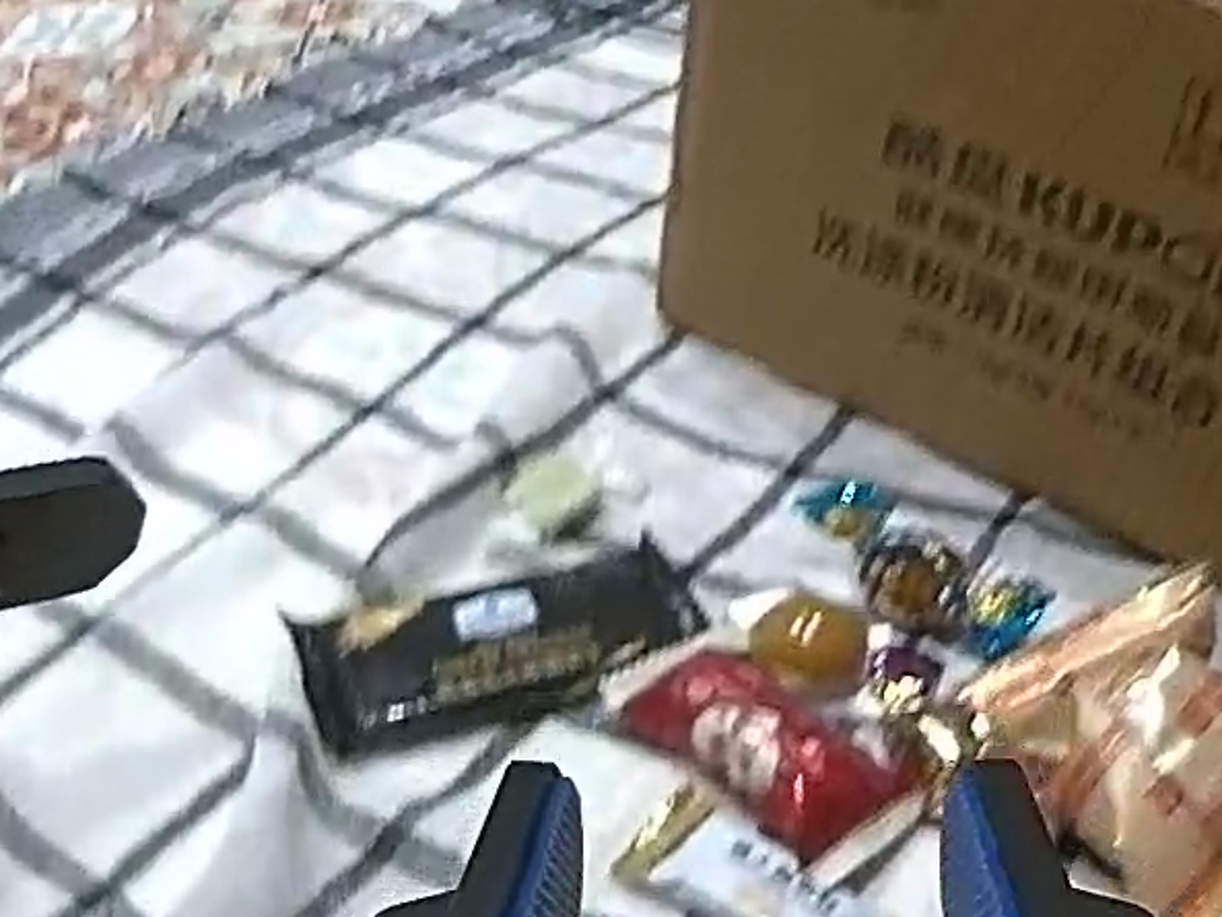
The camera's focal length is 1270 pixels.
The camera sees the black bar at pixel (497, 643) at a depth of 276 millimeters.
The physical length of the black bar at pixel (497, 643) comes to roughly 91 millimeters.
